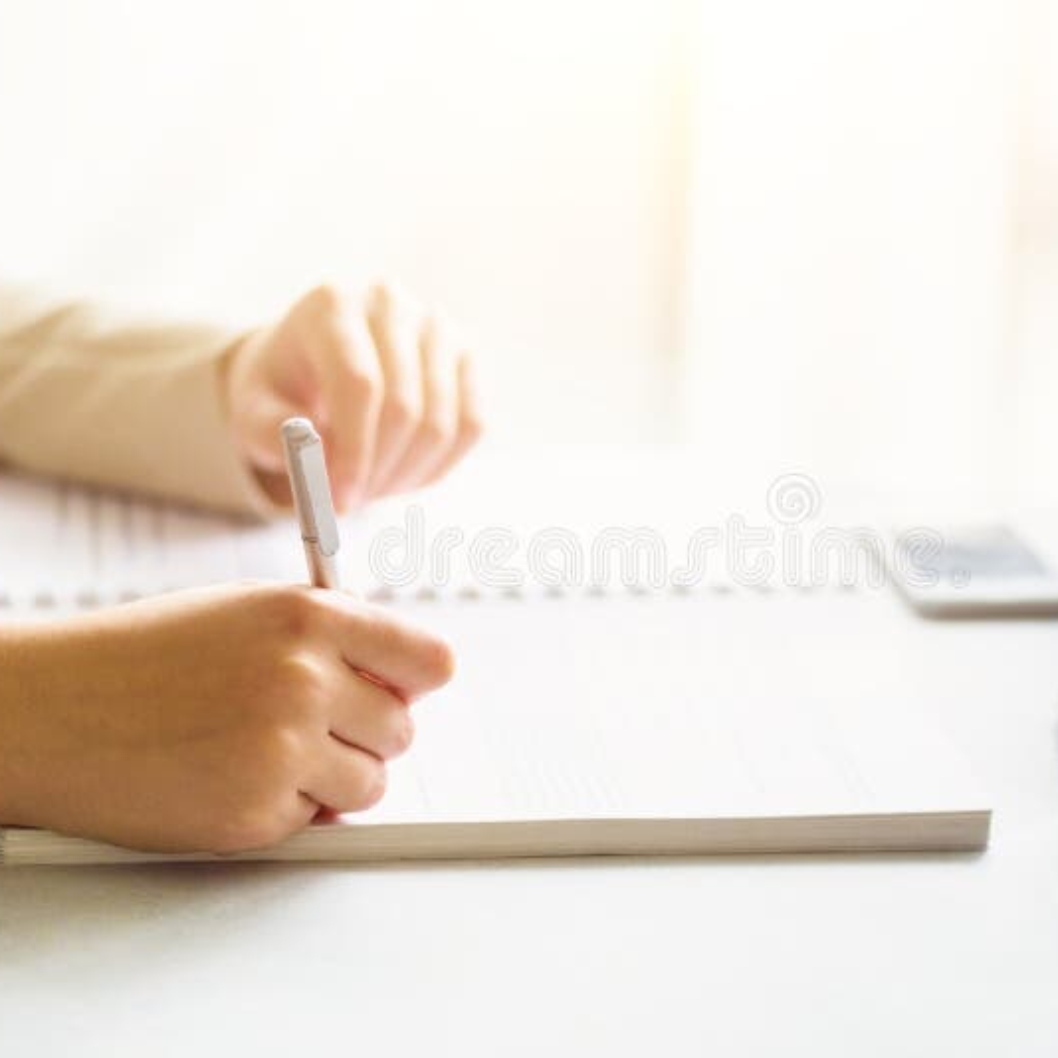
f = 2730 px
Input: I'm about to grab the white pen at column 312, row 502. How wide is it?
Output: roughly 11mm
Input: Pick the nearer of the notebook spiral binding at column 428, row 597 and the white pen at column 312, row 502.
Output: the white pen
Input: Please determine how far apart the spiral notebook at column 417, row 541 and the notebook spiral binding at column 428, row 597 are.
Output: roughly 42mm
